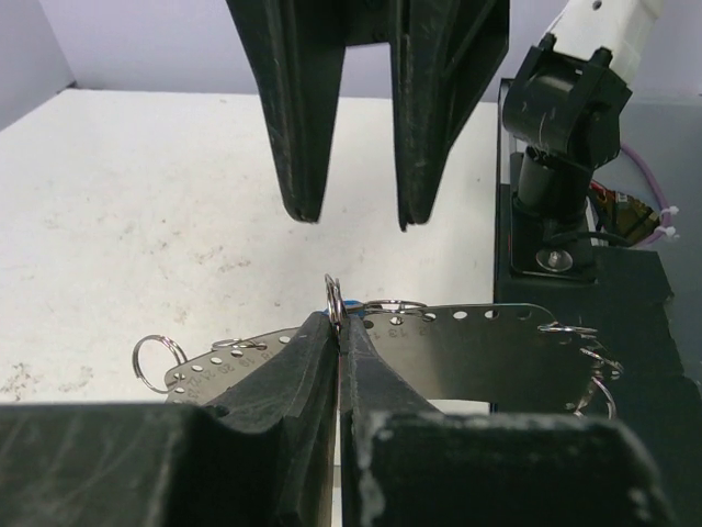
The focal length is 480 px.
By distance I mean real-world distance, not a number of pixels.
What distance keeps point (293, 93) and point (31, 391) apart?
349mm

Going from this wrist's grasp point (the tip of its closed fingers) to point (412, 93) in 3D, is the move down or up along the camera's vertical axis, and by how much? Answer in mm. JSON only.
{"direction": "up", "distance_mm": 63}

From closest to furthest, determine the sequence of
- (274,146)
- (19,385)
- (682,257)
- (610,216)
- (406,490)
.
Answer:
(406,490)
(274,146)
(19,385)
(682,257)
(610,216)

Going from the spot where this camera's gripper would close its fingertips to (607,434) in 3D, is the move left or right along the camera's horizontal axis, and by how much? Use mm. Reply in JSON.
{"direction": "right", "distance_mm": 21}

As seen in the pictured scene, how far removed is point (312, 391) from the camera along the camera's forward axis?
0.287 feet

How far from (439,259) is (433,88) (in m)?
0.316

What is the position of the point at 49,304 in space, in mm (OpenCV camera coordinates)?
(-269, 37, 422)

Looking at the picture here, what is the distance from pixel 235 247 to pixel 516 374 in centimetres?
34.7

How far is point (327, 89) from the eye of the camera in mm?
151

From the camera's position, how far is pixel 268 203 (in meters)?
0.512

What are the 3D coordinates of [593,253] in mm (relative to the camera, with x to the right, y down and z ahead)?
(214, -9, 413)

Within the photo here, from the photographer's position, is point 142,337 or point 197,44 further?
point 197,44

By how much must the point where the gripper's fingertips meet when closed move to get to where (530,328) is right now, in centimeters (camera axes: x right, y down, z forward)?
(6.4, 0.3, 0.7)

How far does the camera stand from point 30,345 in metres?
0.388

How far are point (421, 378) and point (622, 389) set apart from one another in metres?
0.231

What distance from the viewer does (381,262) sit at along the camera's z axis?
431 mm

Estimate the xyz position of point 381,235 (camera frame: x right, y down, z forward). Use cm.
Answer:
(2.9, -2.7, 46.1)

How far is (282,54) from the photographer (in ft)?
0.419

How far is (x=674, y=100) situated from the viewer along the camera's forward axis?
0.625m

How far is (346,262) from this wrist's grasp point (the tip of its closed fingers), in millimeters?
286

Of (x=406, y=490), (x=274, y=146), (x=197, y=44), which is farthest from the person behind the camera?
(x=197, y=44)

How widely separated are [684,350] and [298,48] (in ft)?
1.158

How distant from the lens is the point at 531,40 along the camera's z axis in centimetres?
64.9

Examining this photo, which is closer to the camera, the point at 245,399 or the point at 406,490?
the point at 406,490

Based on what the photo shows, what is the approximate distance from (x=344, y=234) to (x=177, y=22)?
1.681 ft

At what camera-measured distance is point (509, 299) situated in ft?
1.271

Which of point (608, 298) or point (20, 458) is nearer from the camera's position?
point (20, 458)
